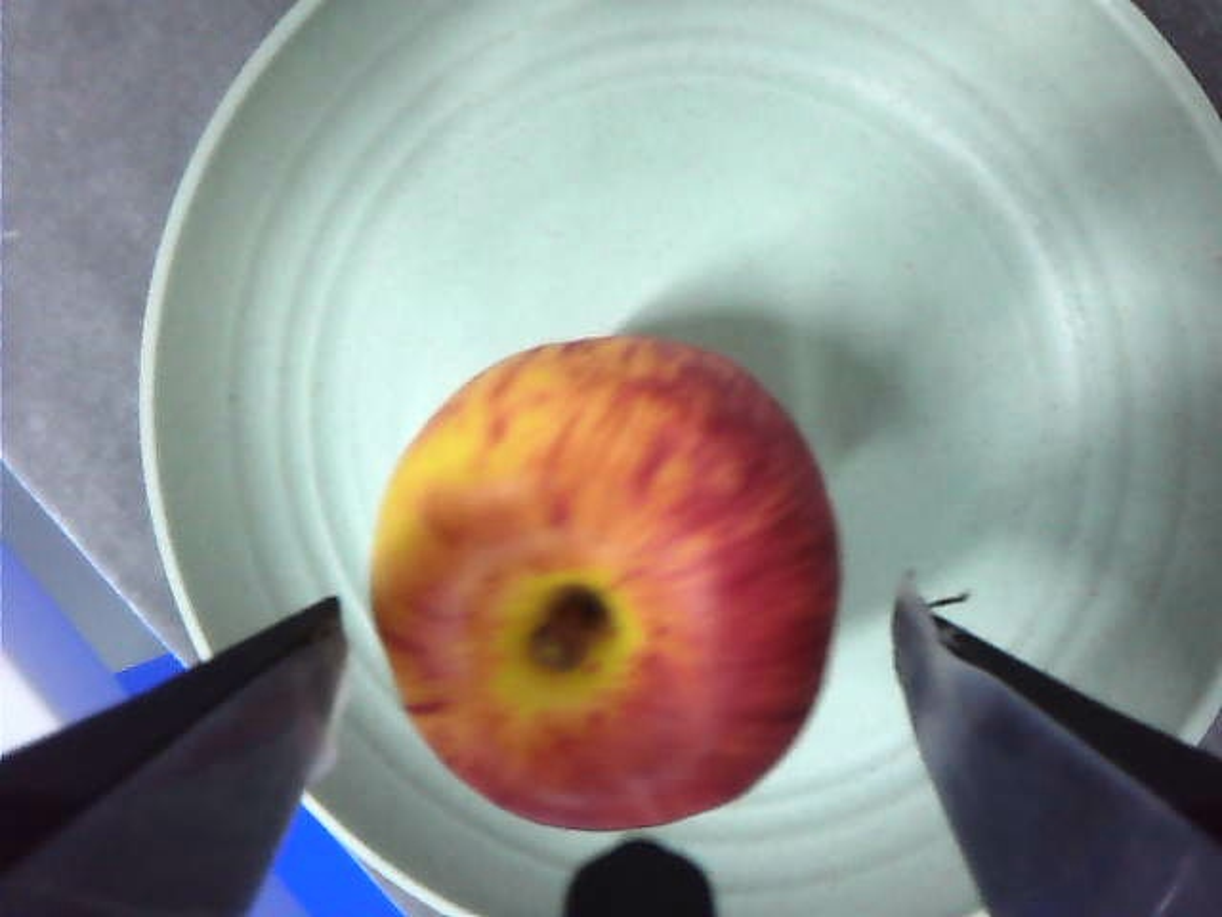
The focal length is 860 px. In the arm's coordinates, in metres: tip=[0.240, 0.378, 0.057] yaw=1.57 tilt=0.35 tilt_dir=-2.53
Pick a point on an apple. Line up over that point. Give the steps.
Apple: pixel (608, 585)
Spot straight below the gripper: (625, 622)
Error right in the picture ≈ 0.002 m
Error up in the picture ≈ 0.011 m
Picture right, in the arm's axes = (cos(yaw), sin(yaw)) = (cos(1.57), sin(1.57)) = (0.001, 1.000)
Picture up, in the arm's axes = (-sin(yaw), cos(yaw)) = (-1.000, 0.001)
Move = error right · picture right + error up · picture up = 0.002 · (0.001, 1.000) + 0.011 · (-1.000, 0.001) = (-0.011, 0.002) m
Target = tip + move = (0.240, 0.378) + (-0.011, 0.002) = (0.229, 0.380) m
Length of the move = √((-0.011)² + 0.002²) = 0.011 m
Lined up before the move (within 0.02 m)? 0.011 < 0.02, so yes
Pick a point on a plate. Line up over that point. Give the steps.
Plate: pixel (766, 232)
Spot straight below the gripper: (625, 622)
Error right in the picture ≈ 0.018 m
Error up in the picture ≈ 0.065 m
Picture right, in the arm's axes = (cos(yaw), sin(yaw)) = (cos(1.57), sin(1.57)) = (0.001, 1.000)
Picture up, in the arm's axes = (-sin(yaw), cos(yaw)) = (-1.000, 0.001)
Move = error right · picture right + error up · picture up = 0.018 · (0.001, 1.000) + 0.065 · (-1.000, 0.001) = (-0.065, 0.018) m
Target = tip + move = (0.240, 0.378) + (-0.065, 0.018) = (0.175, 0.396) m
Length of the move = √((-0.065)² + 0.018²) = 0.067 m
Lined up before the move (within 0.02 m)? 0.067 ≥ 0.02, so no
